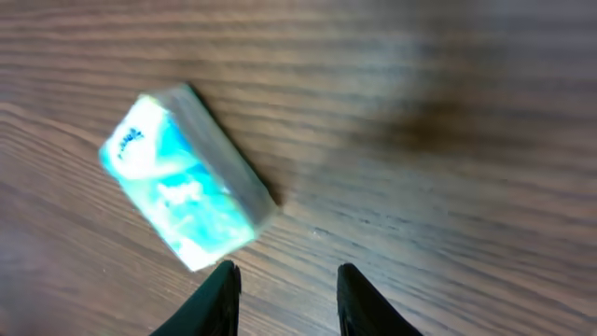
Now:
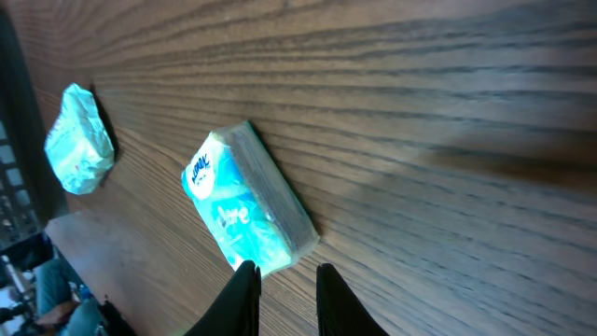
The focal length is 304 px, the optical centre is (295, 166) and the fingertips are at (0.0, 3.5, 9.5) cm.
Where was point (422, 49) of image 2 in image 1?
out of view
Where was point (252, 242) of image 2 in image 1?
[206, 222]
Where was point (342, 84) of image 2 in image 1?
[304, 36]
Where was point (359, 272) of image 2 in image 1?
[320, 238]
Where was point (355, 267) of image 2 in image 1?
[317, 234]
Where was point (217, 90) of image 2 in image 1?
[142, 46]
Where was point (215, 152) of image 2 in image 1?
[150, 119]
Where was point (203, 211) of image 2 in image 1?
[136, 192]
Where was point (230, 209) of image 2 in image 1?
[176, 185]
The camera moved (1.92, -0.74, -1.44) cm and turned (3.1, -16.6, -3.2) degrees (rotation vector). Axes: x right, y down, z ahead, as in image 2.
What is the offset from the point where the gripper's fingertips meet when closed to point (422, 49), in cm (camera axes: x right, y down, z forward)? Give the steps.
Match in image 1: out of view, so can't triangulate
Estimated depth ≈ 10.1 cm
Right of the camera = (x - centre x) * depth / focal length = (422 - 295) * 10.1 / 304 = 4.2 cm
Down from the camera = (y - centre y) * depth / focal length = (49 - 166) * 10.1 / 304 = -3.9 cm
Offset = (right, down, depth) - fingertips = (4.2, -3.9, 10.1) - (0.0, 3.5, 9.5) = (4.2, -7.4, 0.6) cm
Between the fingers? no
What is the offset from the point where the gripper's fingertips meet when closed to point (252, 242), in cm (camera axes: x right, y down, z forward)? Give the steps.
Match in image 1: (206, 222)
Lens distortion: small
With the camera's turn undone = (206, 222) rotated by (-3.1, 16.6, 3.2) degrees = (293, 234)
Disparity in x = 293 - 252 = 41 px
Pixels from centre = 293 - 295 = -2 px
Depth = (focal length * move right - pixels from centre * move ahead) / disparity = (304 * 1.92 - (-2) * (-1.44)) / 41 = (583.68 - 2.88) / 41 = 580.8 / 41 = 14.2 cm
Right of the camera = (x - centre x) * depth / focal length = (252 - 295) * 14.2 / 304 = -2.0 cm
Down from the camera = (y - centre y) * depth / focal length = (242 - 166) * 14.2 / 304 = 3.6 cm
Offset = (right, down, depth) - fingertips = (-2.0, 3.6, 14.2) - (0.0, 3.5, 9.5) = (-2.0, 0.1, 4.7) cm
Between the fingers? no
